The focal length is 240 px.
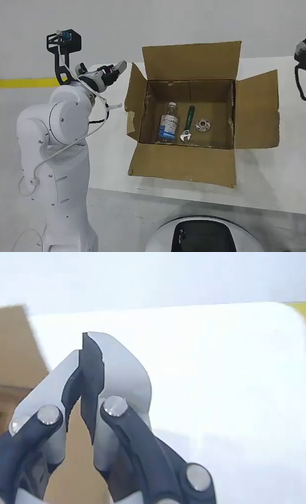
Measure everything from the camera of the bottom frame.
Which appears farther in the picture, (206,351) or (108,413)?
(206,351)

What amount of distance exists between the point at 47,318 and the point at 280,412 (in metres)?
0.46

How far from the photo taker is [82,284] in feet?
4.03

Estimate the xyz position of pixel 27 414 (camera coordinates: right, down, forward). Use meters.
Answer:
(-0.046, 0.015, 0.082)

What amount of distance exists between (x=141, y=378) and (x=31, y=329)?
0.16 meters

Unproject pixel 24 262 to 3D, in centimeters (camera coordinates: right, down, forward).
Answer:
(-81.4, -74.6, 133.2)

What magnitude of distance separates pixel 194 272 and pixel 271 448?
3.173 feet

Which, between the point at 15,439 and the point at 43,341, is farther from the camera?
the point at 43,341

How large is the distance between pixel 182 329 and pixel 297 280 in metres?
0.89

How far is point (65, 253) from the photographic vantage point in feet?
4.25

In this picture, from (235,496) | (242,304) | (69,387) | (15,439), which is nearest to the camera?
(15,439)

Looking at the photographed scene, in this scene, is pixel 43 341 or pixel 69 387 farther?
pixel 43 341

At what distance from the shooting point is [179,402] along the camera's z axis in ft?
1.35

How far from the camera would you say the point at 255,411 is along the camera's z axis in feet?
1.30

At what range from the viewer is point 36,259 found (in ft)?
4.33

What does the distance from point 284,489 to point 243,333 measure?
22.5 centimetres

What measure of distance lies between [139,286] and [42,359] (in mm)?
1030

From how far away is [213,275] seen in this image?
1.14 metres

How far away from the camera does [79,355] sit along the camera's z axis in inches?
4.66

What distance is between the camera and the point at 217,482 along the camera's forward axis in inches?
15.00

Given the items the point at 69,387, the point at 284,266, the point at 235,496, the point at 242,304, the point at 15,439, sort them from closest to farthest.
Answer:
the point at 15,439 → the point at 69,387 → the point at 235,496 → the point at 242,304 → the point at 284,266

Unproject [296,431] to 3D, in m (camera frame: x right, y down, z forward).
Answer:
(0.192, 0.073, 0.383)

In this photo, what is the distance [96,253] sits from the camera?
1.26 meters
